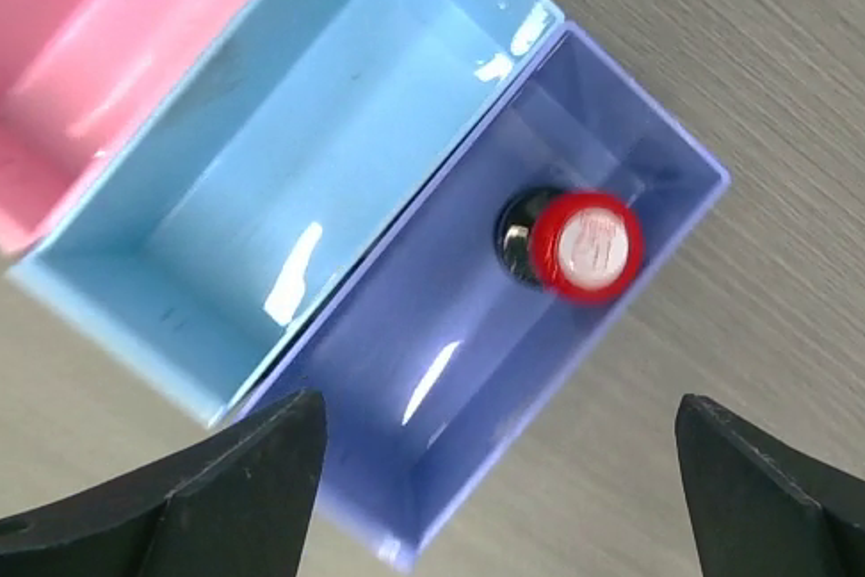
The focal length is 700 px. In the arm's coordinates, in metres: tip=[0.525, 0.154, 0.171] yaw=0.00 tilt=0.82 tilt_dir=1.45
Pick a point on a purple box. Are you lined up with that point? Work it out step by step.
Purple box: pixel (433, 357)
Spot straight below the gripper: (459, 342)
Error right in the image: about -0.011 m
Error up in the image: about -0.006 m
Image right, in the arm's axes = (cos(yaw), sin(yaw)) = (cos(0.00), sin(0.00)) = (1.000, 0.000)
Image up, in the arm's axes = (-sin(yaw), cos(yaw)) = (0.000, 1.000)
Move = error right * image right + error up * image up = -0.011 * (1.000, 0.000) + (-0.006) * (0.000, 1.000) = (-0.011, -0.006) m
New position = tip + move = (0.525, 0.154) + (-0.011, -0.006) = (0.514, 0.148) m
Length of the move = sqrt((-0.011)^2 + (-0.006)^2) = 0.013 m
Lined up (within 0.02 m)? 0.013 < 0.02, so yes
